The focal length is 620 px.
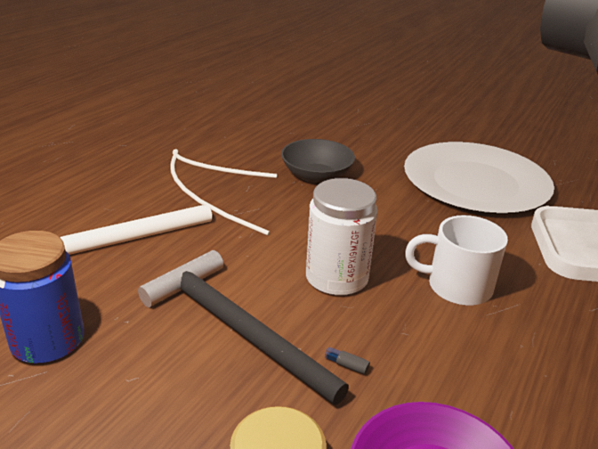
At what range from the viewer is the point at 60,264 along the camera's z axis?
24.61 inches

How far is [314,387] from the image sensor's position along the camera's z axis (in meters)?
0.636

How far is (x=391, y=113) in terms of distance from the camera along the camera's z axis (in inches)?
50.39

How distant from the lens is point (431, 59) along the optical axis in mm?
1592

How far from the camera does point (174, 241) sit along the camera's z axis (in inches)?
33.96

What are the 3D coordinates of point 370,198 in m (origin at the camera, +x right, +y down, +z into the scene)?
(0.084, -0.031, 0.732)

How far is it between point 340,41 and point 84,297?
115.7 cm

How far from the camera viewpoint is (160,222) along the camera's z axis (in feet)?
2.830

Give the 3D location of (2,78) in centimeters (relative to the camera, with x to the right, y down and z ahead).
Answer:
(-63.6, -31.2, 134.5)

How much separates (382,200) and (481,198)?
16.2 cm

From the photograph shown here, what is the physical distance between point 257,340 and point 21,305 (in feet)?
0.790

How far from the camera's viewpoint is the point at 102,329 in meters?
0.712

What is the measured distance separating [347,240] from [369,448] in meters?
0.243

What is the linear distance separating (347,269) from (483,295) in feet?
0.573

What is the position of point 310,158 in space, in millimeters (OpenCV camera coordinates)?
(19, -114, 1071)

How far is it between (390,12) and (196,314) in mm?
1517

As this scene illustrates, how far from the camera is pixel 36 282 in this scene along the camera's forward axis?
1.996ft

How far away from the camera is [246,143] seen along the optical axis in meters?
1.131
